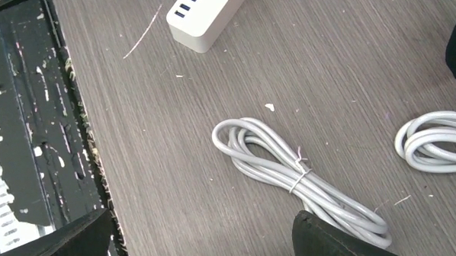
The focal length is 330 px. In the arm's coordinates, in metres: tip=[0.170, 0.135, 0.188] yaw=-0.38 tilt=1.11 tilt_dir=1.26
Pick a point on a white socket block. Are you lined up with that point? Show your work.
White socket block: pixel (201, 13)
Going straight down, the gripper lands at: (226, 237)
Error right in the picture: about -0.019 m
Error up in the picture: about 0.226 m
Picture right, in the arm's axes = (cos(yaw), sin(yaw)) = (cos(-0.38), sin(-0.38)) = (0.929, -0.371)
Picture up, in the arm's axes = (-sin(yaw), cos(yaw)) = (0.371, 0.929)
Move = error right * picture right + error up * picture up = -0.019 * (0.929, -0.371) + 0.226 * (0.371, 0.929) = (0.066, 0.217) m
Target = tip + move = (0.170, 0.135) + (0.066, 0.217) = (0.236, 0.352) m
Length of the move = sqrt(0.066^2 + 0.217^2) = 0.227 m
Lined up (within 0.02 m)? 0.227 >= 0.02, so no
